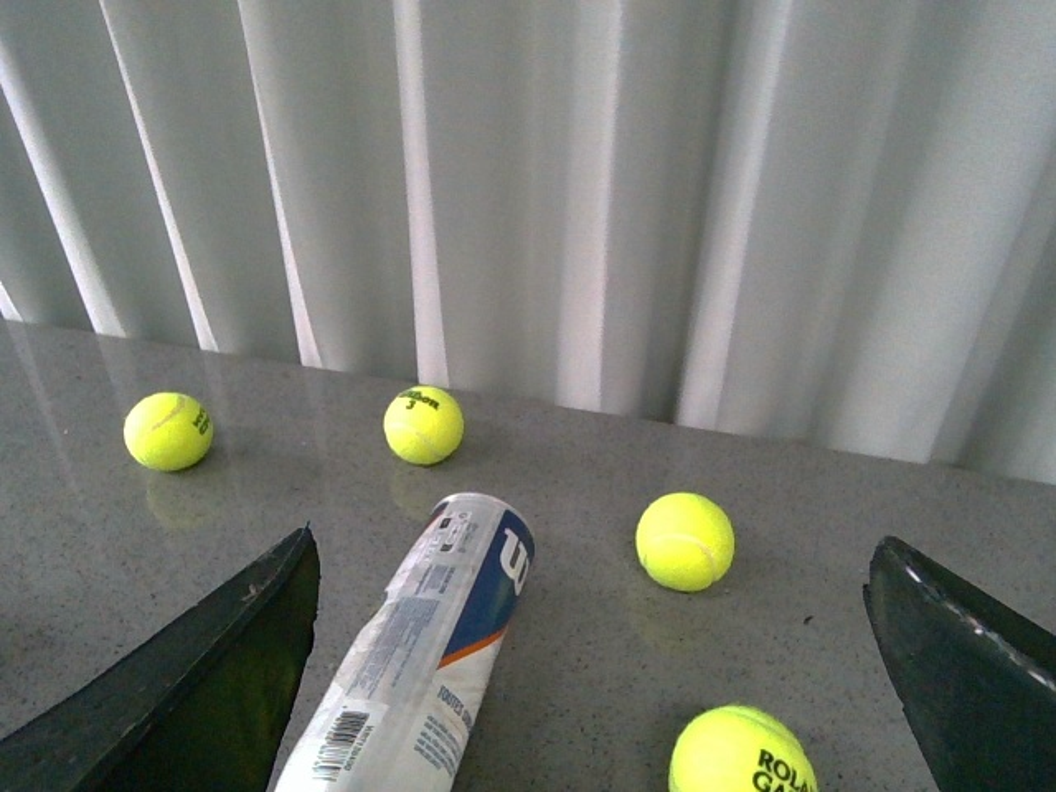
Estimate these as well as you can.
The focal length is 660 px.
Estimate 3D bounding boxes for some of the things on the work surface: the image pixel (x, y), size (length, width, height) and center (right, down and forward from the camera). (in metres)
1. yellow tennis ball: [683, 542], [0.062, 0.042, 0.063], [0.106, 0.111, 0.453] m

